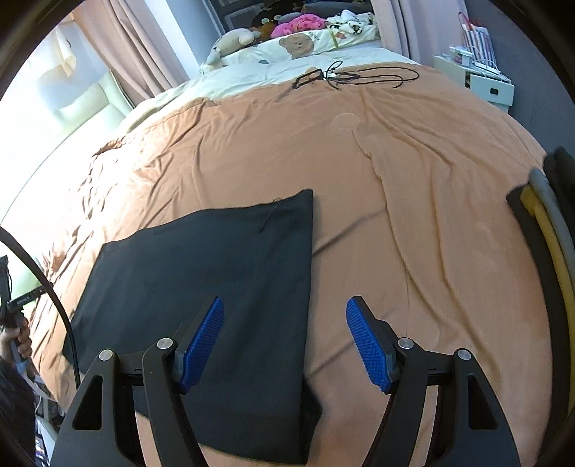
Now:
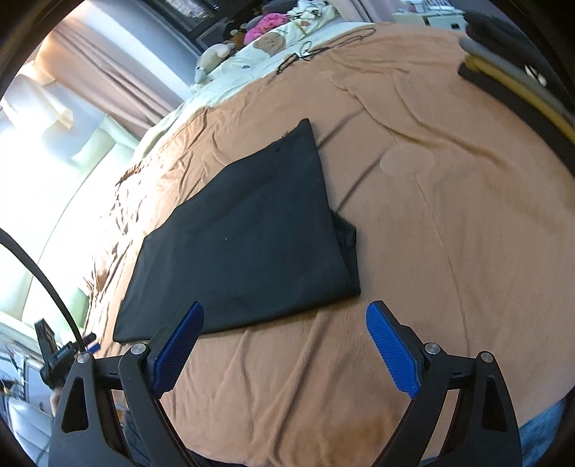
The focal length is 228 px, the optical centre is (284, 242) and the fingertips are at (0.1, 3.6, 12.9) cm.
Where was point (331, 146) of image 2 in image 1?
[330, 257]
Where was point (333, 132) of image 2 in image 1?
[339, 236]
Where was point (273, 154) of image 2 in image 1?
[254, 234]
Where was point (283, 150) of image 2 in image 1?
[268, 233]
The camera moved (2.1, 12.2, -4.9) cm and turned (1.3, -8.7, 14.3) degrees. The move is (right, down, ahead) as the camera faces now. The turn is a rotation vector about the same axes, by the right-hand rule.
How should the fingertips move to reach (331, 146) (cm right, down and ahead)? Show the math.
Match in image 1: (330, 257)
Lens distortion: too large to triangulate
Depth by eye ≈ 26.8 cm
Right of the camera ≈ 6.0 cm
Down from the camera ≈ -12.3 cm
Offset = (right, down, depth) - fingertips = (6.0, -12.3, 26.8) - (0.1, 3.6, 12.9) = (5.9, -15.9, 13.9) cm
Between the fingers? no
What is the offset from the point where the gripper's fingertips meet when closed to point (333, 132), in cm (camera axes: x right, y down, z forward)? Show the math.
Match in image 1: (339, 236)
Lens distortion: too large to triangulate
Depth by eye ≈ 27.9 cm
Right of the camera ≈ 6.6 cm
Down from the camera ≈ -15.0 cm
Offset = (right, down, depth) - fingertips = (6.6, -15.0, 27.9) - (0.1, 3.6, 12.9) = (6.5, -18.6, 15.0) cm
Between the fingers? no
